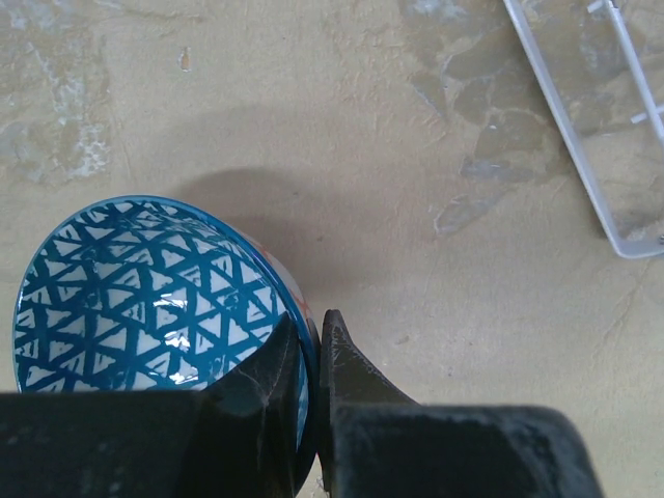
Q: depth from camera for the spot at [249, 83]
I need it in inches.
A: Depth: 6.7 in.
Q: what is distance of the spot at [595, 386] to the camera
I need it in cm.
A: The camera is 19.7 cm from the spot at [595, 386].
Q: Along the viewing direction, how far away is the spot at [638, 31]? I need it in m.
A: The spot at [638, 31] sits about 0.166 m away.
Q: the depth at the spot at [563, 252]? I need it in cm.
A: 18.4 cm or so.
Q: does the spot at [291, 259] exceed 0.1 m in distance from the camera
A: yes
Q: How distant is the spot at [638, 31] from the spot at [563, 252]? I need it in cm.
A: Approximately 9.6 cm.
